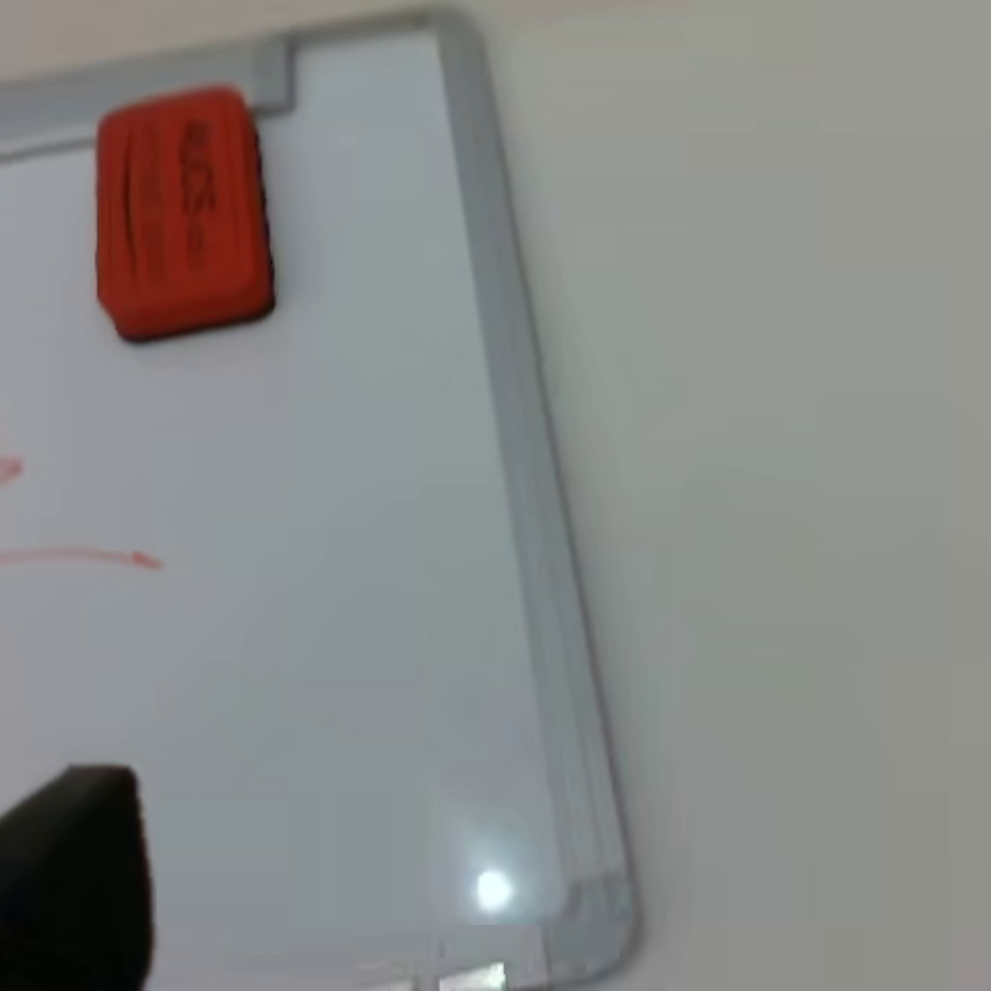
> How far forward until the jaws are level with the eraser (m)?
Looks like 0.356 meters.
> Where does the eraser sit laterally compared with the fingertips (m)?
0.123 meters to the left, more or less.
